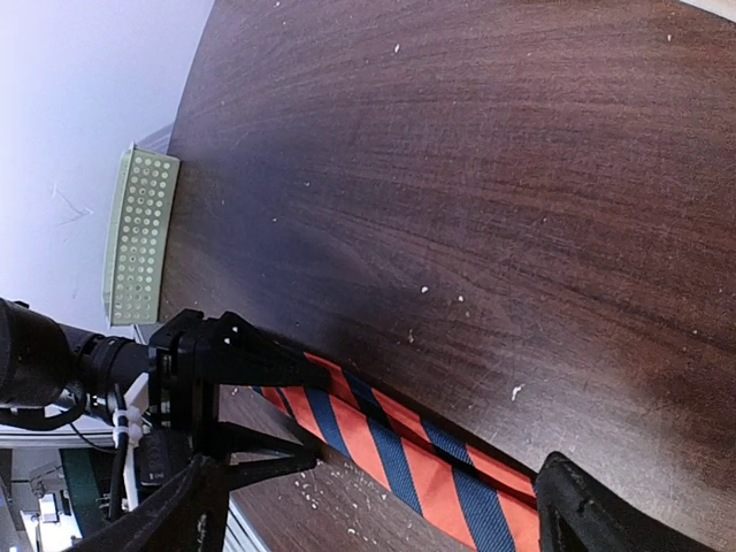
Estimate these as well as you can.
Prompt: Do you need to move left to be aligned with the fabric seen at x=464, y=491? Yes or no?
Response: no

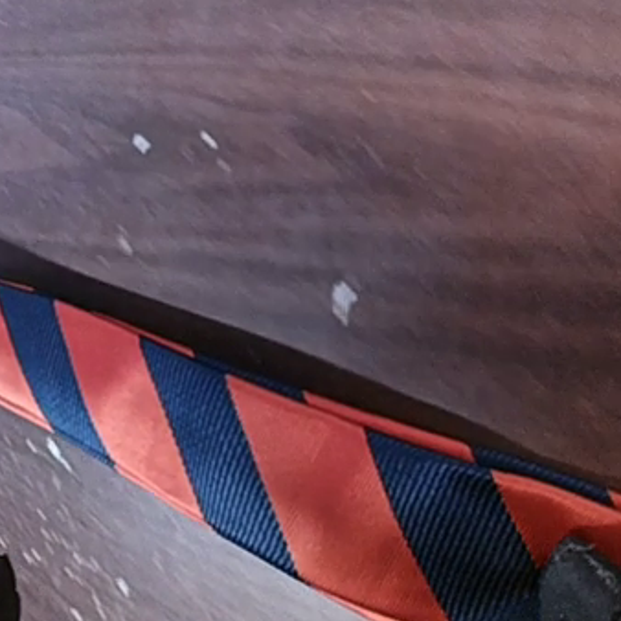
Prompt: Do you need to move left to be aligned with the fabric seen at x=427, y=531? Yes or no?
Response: no

